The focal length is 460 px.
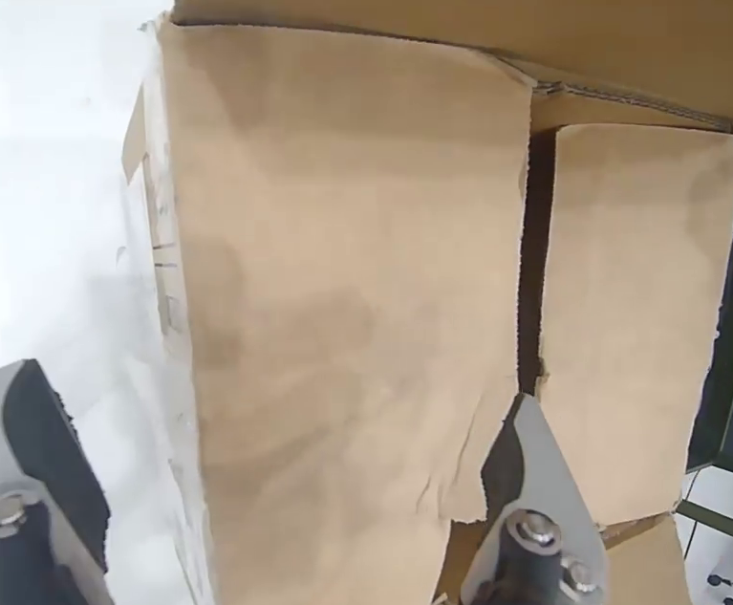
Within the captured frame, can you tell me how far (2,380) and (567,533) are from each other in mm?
122

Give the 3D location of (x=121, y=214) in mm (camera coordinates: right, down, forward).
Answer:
(-140, -53, 254)

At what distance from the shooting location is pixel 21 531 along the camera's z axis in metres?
0.063

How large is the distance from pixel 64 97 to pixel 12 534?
0.818 feet

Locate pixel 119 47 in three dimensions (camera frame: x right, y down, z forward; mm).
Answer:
(-134, -141, 248)

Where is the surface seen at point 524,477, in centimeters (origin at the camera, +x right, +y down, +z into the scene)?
(3.4, 3.7, 10.0)

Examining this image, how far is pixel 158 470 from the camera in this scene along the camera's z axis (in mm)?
274

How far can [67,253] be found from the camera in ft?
0.781

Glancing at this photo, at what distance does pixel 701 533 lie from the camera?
7.715 ft

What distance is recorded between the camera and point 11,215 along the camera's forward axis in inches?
8.71

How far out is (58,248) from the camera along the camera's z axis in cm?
23.5

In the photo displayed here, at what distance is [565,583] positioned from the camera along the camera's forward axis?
82 millimetres

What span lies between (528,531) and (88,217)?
26.1 cm

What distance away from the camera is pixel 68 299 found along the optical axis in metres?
0.239

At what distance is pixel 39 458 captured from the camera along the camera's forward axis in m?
0.081
